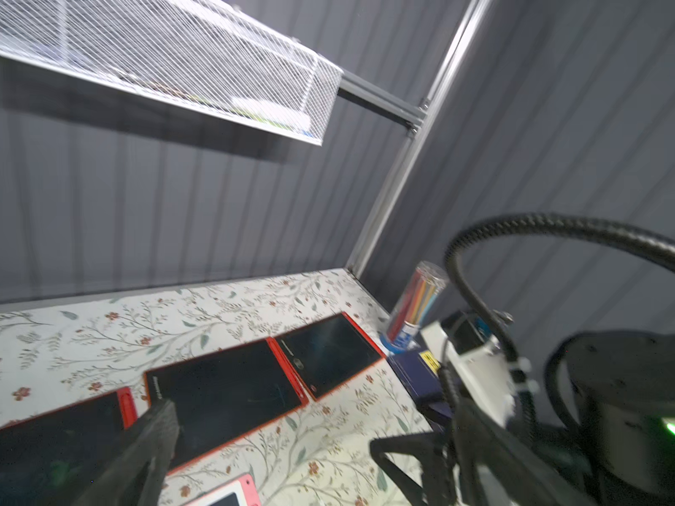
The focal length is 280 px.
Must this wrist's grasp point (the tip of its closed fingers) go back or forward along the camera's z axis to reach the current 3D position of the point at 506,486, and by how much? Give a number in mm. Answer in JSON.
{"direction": "back", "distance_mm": 20}

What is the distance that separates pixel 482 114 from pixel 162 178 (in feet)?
2.231

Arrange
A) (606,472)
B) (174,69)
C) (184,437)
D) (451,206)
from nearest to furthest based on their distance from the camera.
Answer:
(606,472) → (174,69) → (184,437) → (451,206)

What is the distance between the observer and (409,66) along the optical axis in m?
0.650

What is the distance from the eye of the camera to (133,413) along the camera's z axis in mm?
347

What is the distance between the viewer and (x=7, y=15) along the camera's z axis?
0.208 meters

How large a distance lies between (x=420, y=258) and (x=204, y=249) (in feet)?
1.798

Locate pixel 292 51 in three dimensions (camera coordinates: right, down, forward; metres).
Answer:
(-0.062, -0.256, 0.379)

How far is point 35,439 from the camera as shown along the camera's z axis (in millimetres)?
287

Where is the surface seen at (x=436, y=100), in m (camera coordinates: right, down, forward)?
(0.242, -0.353, 0.727)

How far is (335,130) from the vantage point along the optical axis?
62.6cm

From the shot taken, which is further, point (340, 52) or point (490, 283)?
point (490, 283)

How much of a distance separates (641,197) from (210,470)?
0.753 meters

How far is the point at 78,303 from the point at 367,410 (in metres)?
0.521

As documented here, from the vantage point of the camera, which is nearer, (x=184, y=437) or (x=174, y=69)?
(x=174, y=69)

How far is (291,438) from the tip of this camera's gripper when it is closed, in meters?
0.386

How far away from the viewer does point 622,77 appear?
51.7 cm

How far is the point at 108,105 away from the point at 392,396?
2.130 ft

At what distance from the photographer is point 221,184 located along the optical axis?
0.529 meters

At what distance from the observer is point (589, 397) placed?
0.565ft

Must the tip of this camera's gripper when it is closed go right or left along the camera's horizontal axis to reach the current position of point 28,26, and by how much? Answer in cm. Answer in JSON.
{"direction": "left", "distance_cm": 25.2}

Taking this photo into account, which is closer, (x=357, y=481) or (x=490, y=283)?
(x=357, y=481)

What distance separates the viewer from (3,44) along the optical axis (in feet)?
0.692

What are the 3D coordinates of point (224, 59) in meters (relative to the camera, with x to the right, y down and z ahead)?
(-0.140, -0.224, 0.337)

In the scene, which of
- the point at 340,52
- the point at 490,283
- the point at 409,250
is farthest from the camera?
the point at 409,250

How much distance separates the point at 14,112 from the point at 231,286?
0.415 metres

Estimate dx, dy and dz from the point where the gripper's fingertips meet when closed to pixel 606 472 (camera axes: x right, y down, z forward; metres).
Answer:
(0.155, 0.063, 0.075)
